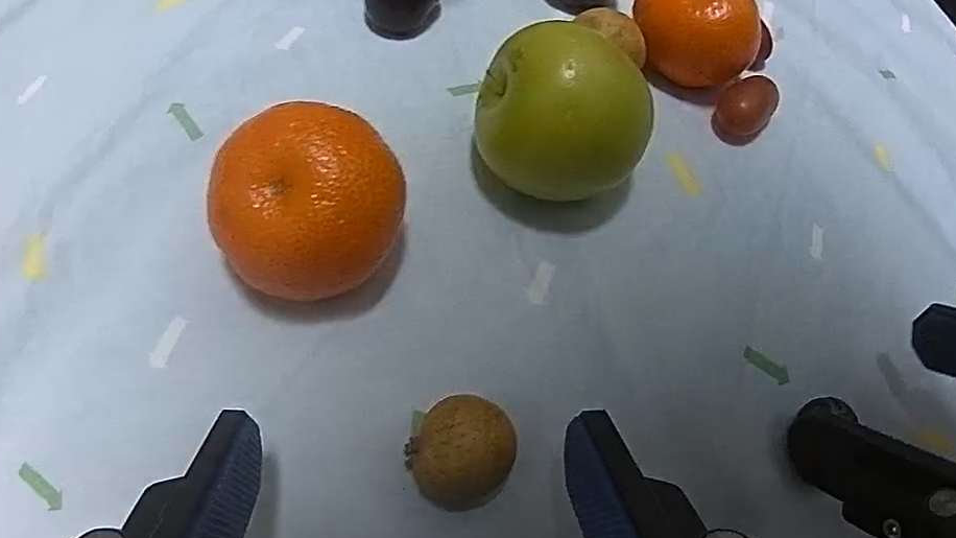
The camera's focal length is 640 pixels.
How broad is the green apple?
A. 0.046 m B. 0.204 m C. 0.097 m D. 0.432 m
A
